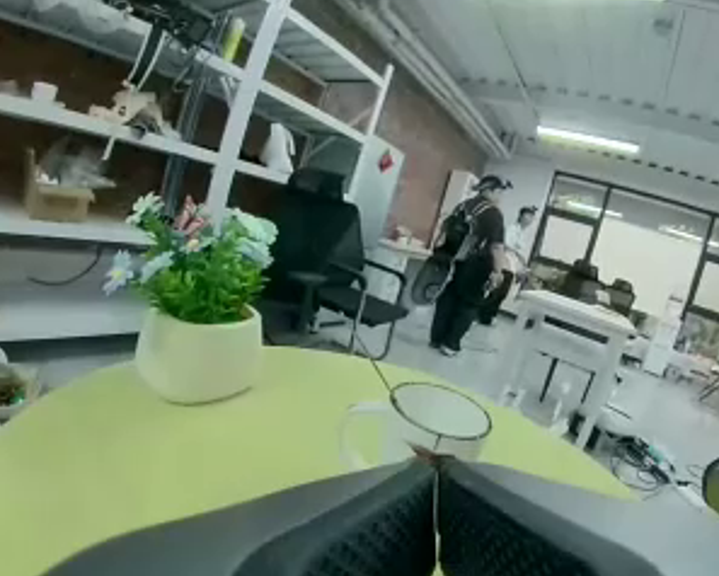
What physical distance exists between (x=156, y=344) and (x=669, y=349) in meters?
6.132

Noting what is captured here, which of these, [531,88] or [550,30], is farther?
[531,88]

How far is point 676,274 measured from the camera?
14.032ft

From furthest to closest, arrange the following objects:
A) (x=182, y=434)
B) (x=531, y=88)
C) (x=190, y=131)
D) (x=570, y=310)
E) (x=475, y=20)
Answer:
1. (x=531, y=88)
2. (x=475, y=20)
3. (x=190, y=131)
4. (x=570, y=310)
5. (x=182, y=434)

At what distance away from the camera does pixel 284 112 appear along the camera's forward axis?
94.41 inches

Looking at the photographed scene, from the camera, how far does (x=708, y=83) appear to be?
84.08 inches

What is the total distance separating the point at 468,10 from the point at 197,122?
2569 mm

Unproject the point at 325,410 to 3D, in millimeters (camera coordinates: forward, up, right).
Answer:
(421, -142, -42)

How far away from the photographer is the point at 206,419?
0.345 m

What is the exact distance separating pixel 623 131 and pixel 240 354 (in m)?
5.370

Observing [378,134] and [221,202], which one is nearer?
[221,202]

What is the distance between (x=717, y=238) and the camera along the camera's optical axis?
394.9cm

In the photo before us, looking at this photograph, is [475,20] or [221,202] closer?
[221,202]

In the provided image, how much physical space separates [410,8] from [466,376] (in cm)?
354.3

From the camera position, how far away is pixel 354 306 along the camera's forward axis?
2138 millimetres

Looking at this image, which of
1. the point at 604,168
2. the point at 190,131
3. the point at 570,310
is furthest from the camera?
the point at 604,168

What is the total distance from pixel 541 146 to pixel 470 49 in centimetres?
240.8

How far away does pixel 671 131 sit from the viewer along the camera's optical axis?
291.5 cm

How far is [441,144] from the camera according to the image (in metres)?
4.879

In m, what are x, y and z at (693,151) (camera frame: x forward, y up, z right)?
(3.356, 1.816, 4.223)

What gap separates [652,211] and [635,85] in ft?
8.288

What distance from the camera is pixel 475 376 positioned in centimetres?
292.1

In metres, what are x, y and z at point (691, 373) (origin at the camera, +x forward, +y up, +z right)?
(4.029, -1.340, 4.865)
